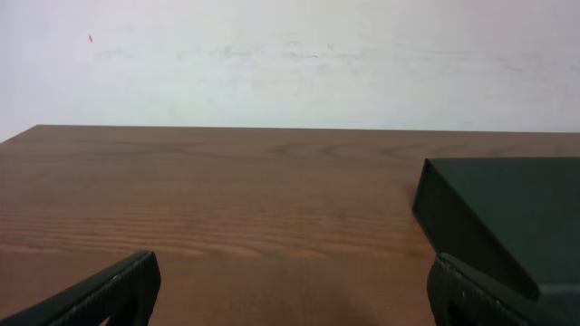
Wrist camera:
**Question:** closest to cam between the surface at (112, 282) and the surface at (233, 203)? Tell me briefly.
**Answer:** Closer: the surface at (112, 282)

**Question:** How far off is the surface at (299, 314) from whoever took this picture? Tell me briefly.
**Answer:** Roughly 263 millimeters.

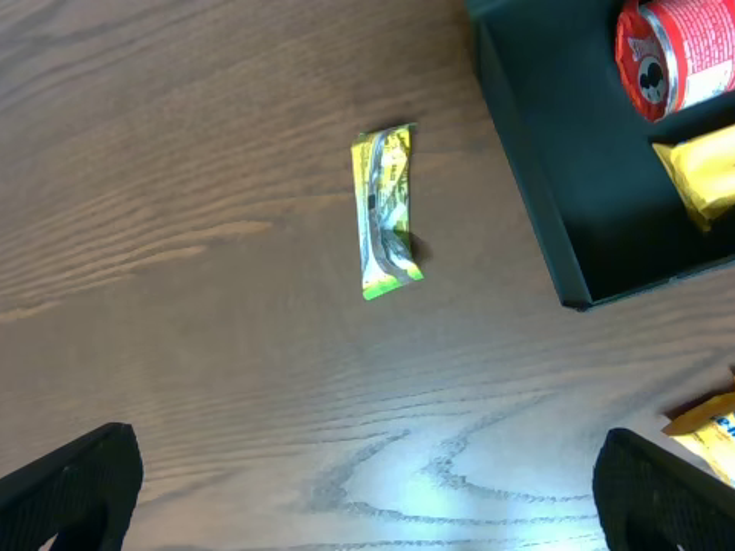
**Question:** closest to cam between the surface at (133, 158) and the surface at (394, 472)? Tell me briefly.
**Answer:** Closer: the surface at (394, 472)

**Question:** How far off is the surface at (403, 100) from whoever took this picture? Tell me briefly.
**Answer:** Roughly 378 millimeters.

